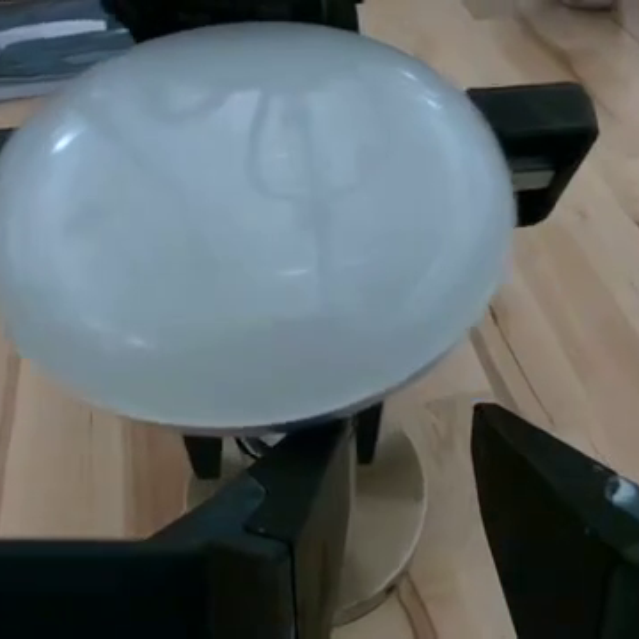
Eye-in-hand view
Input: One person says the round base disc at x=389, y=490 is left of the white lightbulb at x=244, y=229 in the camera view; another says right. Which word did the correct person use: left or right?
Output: right
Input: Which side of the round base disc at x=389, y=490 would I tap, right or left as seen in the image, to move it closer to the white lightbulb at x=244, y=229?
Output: right
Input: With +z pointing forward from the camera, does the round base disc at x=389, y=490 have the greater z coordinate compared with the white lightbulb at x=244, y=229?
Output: yes
